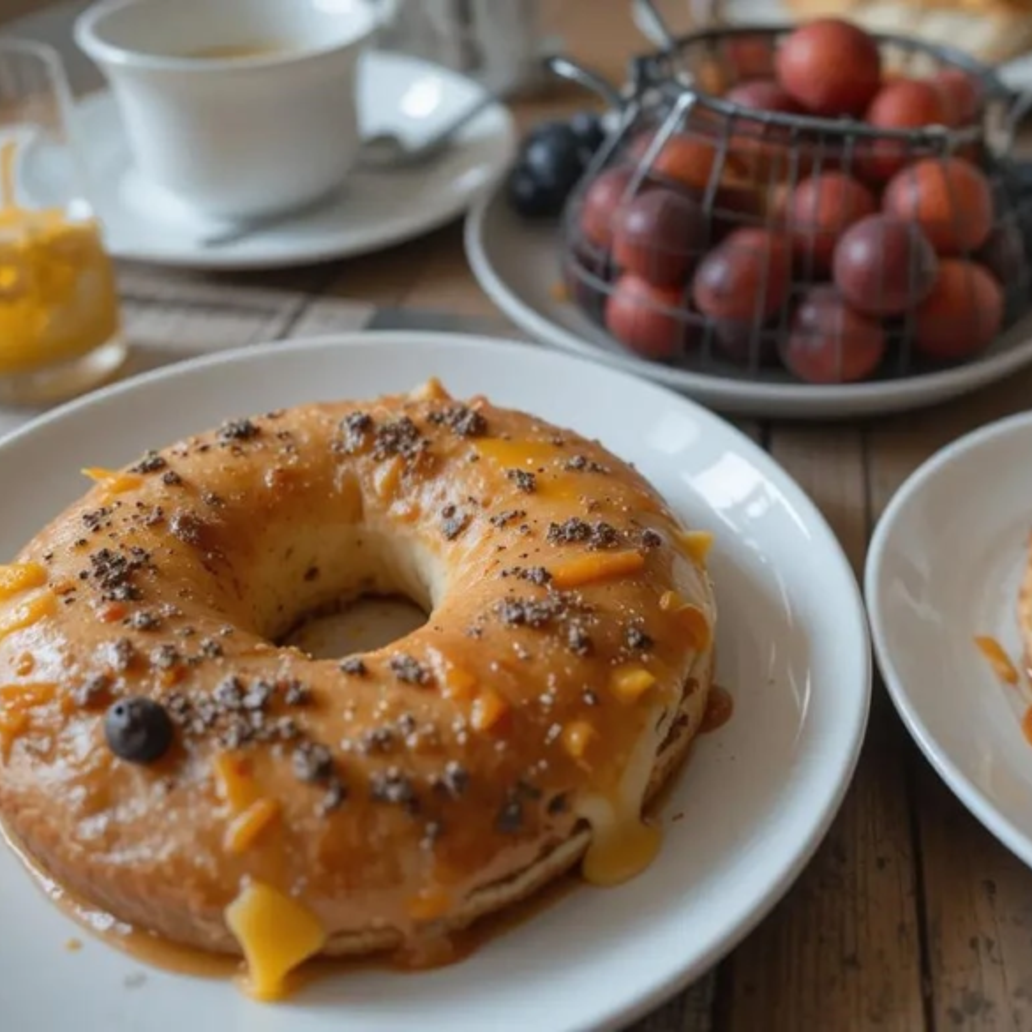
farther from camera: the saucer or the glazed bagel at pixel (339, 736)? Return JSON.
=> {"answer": "saucer"}
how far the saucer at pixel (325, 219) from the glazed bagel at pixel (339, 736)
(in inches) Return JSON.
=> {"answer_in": 9.8}
